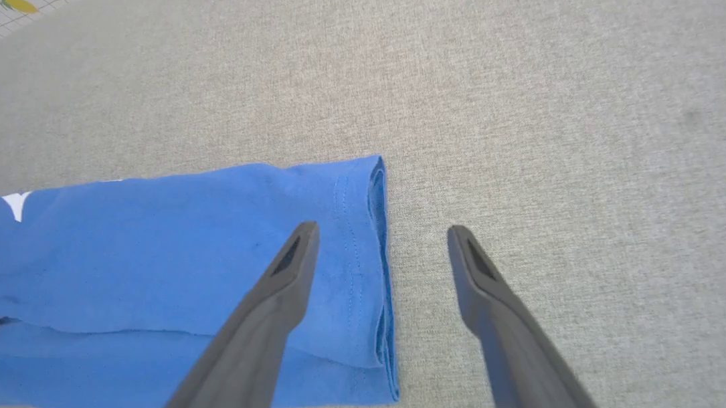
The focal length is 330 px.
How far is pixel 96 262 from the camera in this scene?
21.5 centimetres

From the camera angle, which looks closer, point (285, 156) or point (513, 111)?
point (513, 111)

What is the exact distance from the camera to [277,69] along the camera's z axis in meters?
0.232

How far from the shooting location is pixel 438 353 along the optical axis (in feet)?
0.538

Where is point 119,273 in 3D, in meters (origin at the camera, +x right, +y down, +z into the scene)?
(-0.154, 0.044, 0.209)

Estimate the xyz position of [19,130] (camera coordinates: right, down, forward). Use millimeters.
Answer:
(-319, -69, 298)

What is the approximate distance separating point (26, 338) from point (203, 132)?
0.181m

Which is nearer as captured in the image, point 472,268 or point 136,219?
point 472,268

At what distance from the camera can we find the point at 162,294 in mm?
198

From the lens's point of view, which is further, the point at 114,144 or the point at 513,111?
the point at 114,144

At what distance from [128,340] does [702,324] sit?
305 millimetres

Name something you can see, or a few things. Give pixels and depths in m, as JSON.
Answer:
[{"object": "garment", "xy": [144, 250], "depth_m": 0.209}]

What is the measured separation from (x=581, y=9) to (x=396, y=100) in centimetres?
12.5

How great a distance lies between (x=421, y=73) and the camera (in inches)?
7.97

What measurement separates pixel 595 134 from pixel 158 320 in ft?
0.876

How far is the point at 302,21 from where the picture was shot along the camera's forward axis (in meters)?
0.242

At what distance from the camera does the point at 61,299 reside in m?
0.215

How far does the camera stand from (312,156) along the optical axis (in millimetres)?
205
